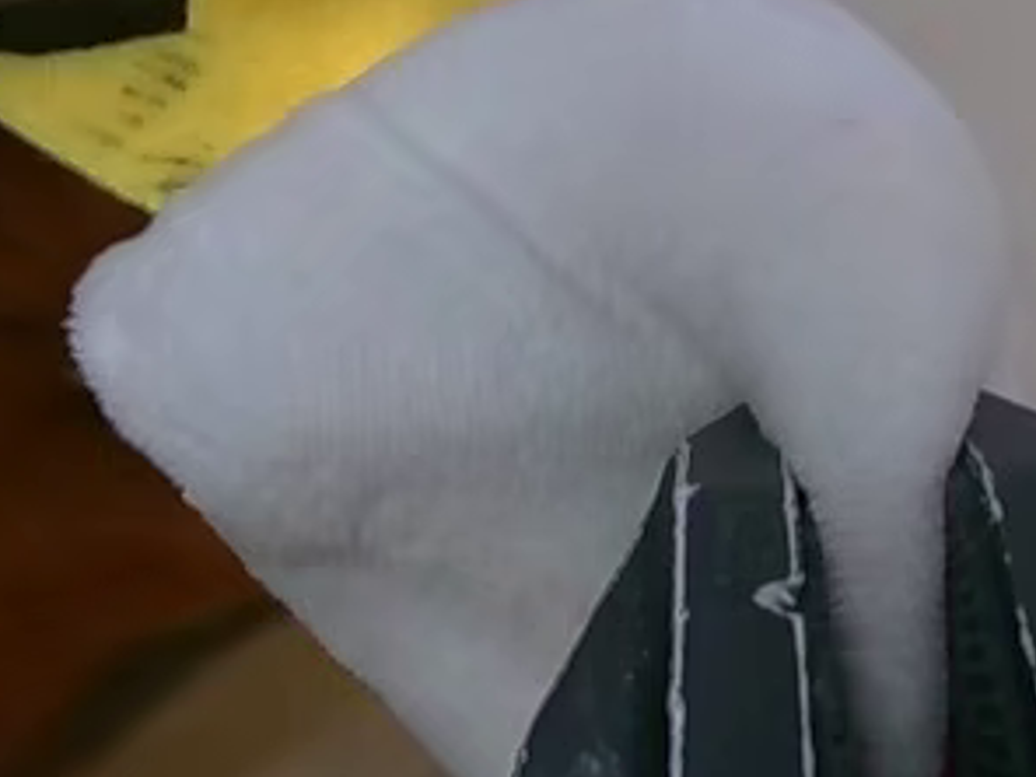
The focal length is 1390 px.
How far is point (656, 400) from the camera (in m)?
0.09
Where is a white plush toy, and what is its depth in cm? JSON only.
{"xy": [649, 197], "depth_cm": 9.1}
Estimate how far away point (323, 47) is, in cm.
14.2
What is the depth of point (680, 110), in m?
0.09
